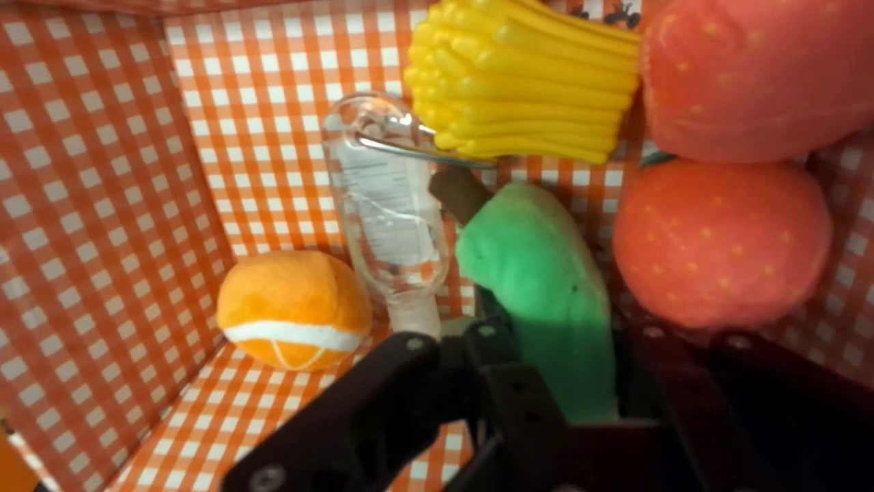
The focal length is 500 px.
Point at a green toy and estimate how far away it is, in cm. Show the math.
Location: (543, 253)
Edge pixels: (460, 168), (616, 381)
Size in pixels = √((616 - 460)² + (381 - 168)²) = 264 px
Physical size ≈ 8.1 cm
Distance from the camera = focal length × physical size / size in pixels = 500 × 8.1 / 264 = 15.3 cm
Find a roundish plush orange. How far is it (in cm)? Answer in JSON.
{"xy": [294, 304], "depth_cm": 17.9}
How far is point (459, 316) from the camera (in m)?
0.209
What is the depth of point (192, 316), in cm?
20.4
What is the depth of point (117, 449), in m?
0.177
